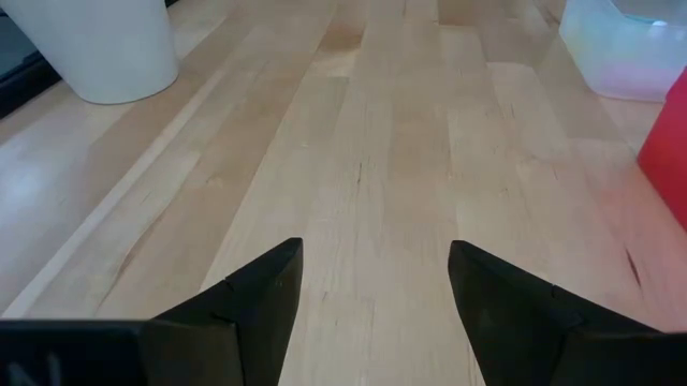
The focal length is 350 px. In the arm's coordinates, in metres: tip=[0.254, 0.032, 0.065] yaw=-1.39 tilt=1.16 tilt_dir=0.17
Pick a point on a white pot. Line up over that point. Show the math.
White pot: at (103, 42)
Going straight down, the gripper lands at: (366, 357)
Offset right in the picture ≈ -0.205 m
Offset up in the picture ≈ 0.219 m
Picture right, in the arm's axes = (cos(yaw), sin(yaw)) = (cos(-1.39), sin(-1.39)) = (0.180, -0.984)
Picture up, in the arm's axes = (-sin(yaw), cos(yaw)) = (0.984, 0.180)
Move = offset right × picture right + offset up × picture up = -0.205 × (0.180, -0.984) + 0.219 × (0.984, 0.180) = (0.179, 0.241) m
Goal = tip + move = (0.254, 0.032) + (0.179, 0.241) = (0.433, 0.273) m
Length of the move = √(0.179² + 0.241²) = 0.300 m
Lined up before moving (within 0.02 m)? 0.300 ≥ 0.02, so no
